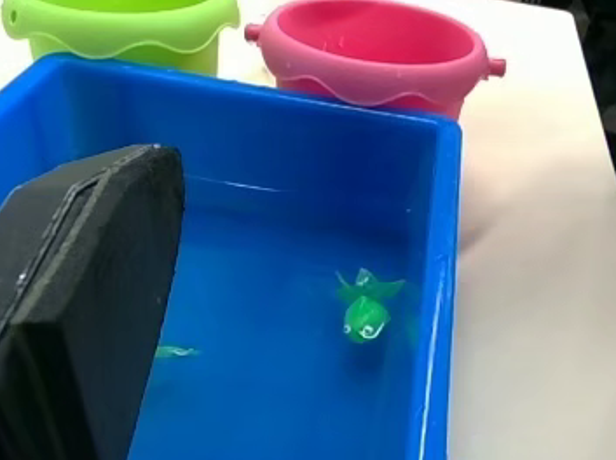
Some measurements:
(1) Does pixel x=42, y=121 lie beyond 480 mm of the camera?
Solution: nope
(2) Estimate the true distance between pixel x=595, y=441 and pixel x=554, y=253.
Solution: 11.9 cm
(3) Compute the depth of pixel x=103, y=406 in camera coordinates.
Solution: 6.9 cm
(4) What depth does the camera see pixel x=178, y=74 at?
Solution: 31.3 cm
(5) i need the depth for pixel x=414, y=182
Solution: 30.1 cm
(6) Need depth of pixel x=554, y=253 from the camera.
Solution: 35.3 cm
